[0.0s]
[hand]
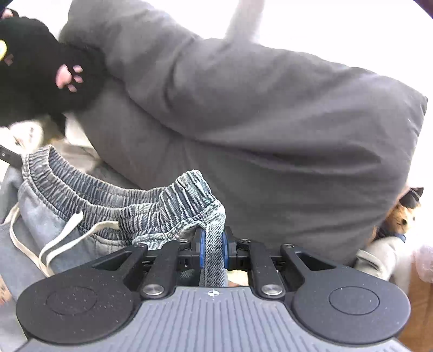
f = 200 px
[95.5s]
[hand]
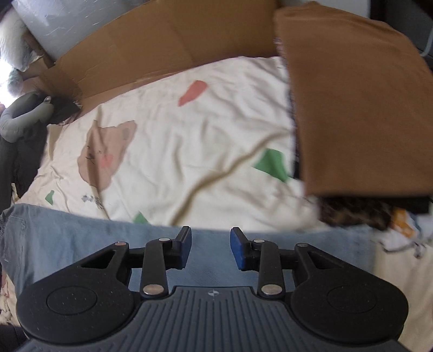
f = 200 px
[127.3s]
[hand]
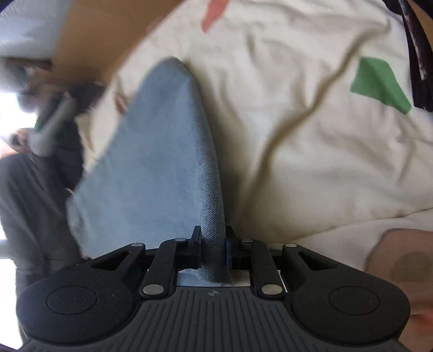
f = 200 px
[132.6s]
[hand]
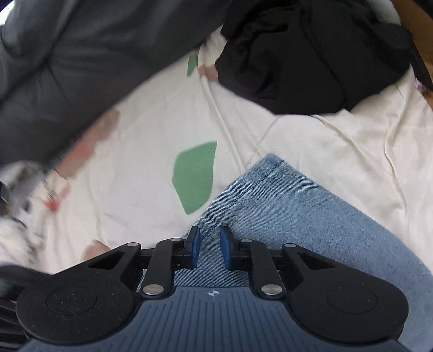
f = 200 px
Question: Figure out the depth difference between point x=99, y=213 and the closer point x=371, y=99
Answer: 0.09m

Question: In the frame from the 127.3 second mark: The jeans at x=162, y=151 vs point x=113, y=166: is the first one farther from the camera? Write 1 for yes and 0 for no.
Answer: 0

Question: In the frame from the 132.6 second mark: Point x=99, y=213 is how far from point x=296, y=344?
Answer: 0.29m

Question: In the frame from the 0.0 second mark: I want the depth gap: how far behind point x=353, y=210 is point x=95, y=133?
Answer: 0.14m

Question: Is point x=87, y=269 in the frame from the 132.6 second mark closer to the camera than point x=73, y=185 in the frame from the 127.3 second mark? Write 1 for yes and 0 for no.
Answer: 1

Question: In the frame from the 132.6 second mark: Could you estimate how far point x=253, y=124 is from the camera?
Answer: 0.22m

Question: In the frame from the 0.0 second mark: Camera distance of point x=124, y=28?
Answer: 0.28m

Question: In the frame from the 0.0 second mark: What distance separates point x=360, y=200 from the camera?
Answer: 0.27m

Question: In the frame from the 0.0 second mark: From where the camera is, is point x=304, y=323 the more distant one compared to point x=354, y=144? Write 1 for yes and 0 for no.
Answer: 0

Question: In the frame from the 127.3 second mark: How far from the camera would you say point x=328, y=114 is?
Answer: 0.13m

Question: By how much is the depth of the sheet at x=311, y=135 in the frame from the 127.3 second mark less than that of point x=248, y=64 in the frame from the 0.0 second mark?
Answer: 0.12m

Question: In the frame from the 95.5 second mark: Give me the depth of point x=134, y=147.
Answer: 0.36m

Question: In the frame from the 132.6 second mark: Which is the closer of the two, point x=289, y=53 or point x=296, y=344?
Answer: point x=296, y=344

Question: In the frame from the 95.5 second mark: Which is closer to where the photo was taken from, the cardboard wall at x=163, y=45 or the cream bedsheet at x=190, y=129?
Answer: the cream bedsheet

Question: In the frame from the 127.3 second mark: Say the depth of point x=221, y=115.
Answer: 0.20m

